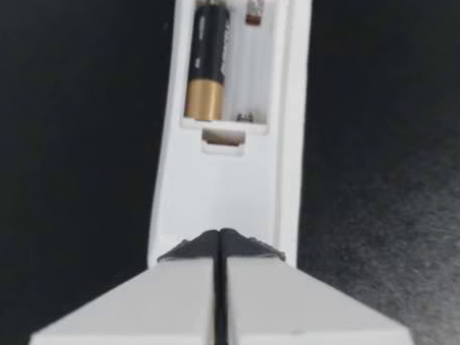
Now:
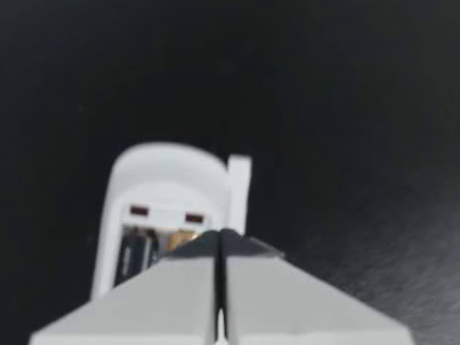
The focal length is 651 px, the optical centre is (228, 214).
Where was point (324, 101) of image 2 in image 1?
out of view
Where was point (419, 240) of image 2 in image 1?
out of view
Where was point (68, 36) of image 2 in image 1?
out of view
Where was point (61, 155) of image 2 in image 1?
out of view
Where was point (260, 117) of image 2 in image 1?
out of view
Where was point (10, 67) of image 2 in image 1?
out of view
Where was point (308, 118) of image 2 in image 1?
out of view
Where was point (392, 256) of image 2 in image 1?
[459, 30]
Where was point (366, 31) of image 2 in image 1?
out of view
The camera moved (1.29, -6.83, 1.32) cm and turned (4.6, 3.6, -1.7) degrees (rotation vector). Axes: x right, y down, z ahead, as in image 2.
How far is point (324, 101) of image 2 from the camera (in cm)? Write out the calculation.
Same point in image 1: out of view, so can't triangulate
Depth by eye ~ 27.6 cm
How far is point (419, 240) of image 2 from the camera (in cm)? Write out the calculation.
Same point in image 1: out of view, so can't triangulate
Depth by eye ~ 26.5 cm
